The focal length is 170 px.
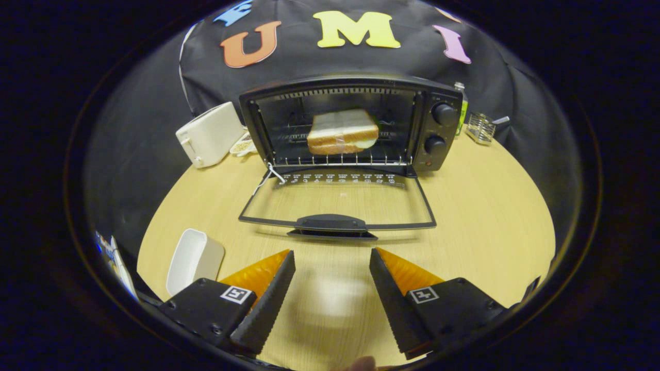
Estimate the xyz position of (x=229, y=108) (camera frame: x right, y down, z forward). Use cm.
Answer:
(-32.3, -29.5, 38.1)

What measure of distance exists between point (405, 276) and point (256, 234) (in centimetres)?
21.6

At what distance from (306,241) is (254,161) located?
0.943ft

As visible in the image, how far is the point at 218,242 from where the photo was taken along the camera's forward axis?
218 millimetres

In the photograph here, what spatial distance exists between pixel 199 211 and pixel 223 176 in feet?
0.395

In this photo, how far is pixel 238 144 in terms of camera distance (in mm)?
430

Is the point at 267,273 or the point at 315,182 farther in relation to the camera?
the point at 315,182

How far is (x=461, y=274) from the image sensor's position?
0.492 ft

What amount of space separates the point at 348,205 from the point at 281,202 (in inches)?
4.45

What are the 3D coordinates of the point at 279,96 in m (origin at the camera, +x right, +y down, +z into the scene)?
(-0.075, -0.150, 0.188)

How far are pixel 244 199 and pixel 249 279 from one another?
0.774 feet

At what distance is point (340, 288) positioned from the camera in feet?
0.546

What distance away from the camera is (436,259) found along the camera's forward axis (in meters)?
0.176

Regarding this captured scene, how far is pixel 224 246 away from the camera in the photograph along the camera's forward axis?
0.701ft

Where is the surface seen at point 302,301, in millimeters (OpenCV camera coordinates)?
(-37, 146, 155)

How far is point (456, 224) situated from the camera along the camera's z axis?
209 mm

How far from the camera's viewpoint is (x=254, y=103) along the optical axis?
0.640 feet

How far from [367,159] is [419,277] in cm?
23.4

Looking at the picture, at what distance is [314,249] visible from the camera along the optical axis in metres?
0.210

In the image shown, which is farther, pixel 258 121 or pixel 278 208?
pixel 278 208

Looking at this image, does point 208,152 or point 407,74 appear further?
point 407,74

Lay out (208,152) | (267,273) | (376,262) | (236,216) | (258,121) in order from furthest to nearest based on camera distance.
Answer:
(208,152)
(236,216)
(258,121)
(376,262)
(267,273)

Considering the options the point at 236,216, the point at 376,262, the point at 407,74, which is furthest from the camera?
the point at 407,74
